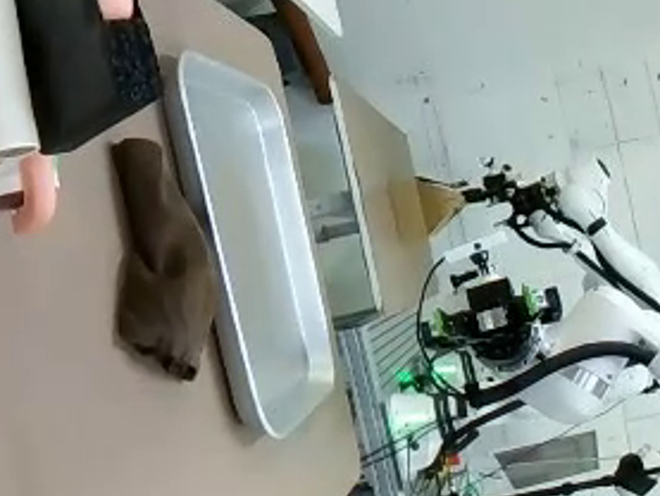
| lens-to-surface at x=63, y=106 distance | 333 millimeters |
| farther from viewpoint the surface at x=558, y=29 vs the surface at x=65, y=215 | the surface at x=558, y=29 |
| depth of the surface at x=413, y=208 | 2886 millimeters |
